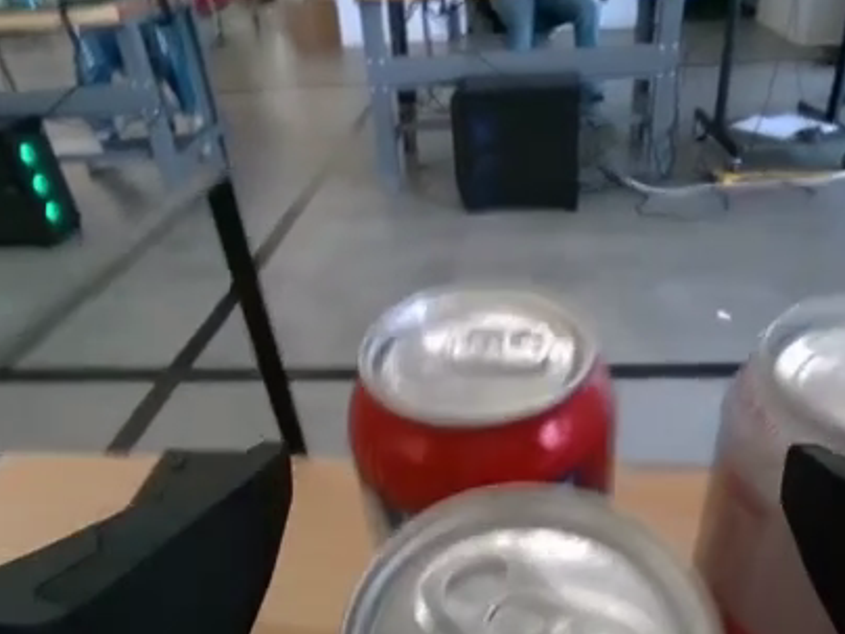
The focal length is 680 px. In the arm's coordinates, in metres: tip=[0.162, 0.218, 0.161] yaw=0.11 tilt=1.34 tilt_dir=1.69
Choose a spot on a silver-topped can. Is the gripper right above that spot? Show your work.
Silver-topped can: at (528, 595)
Where the gripper would land: (531, 523)
Gap right in the image ≈ -0.001 m
Gap up in the image ≈ -0.012 m
Image right, in the arm's axes = (cos(yaw), sin(yaw)) = (cos(0.11), sin(0.11)) = (0.994, 0.110)
Image up, in the arm's axes = (-sin(yaw), cos(yaw)) = (-0.110, 0.994)
Move = gap right × image right + gap up × image up = -0.001 × (0.994, 0.110) + (-0.012) × (-0.110, 0.994) = (0.000, -0.012) m
Goal = tip + move = (0.162, 0.218) + (0.000, -0.012) = (0.162, 0.206) m
Distance to move = √(0.000² + (-0.012)²) = 0.012 m
Lined up (within 0.02 m)? 0.012 < 0.02, so yes
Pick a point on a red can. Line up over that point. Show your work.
Red can: at (484, 398)
Where the gripper would land: (531, 523)
Gap right in the image ≈ -0.007 m
Gap up in the image ≈ 0.034 m
Image right, in the arm's axes = (cos(yaw), sin(yaw)) = (cos(0.11), sin(0.11)) = (0.994, 0.110)
Image up, in the arm's axes = (-sin(yaw), cos(yaw)) = (-0.110, 0.994)
Move = gap right × image right + gap up × image up = -0.007 × (0.994, 0.110) + 0.034 × (-0.110, 0.994) = (-0.011, 0.033) m
Goal = tip + move = (0.162, 0.218) + (-0.011, 0.033) = (0.151, 0.251) m
Distance to move = √((-0.011)² + 0.033²) = 0.035 m
Already lined up (within 0.02 m)? 0.035 ≥ 0.02, so no
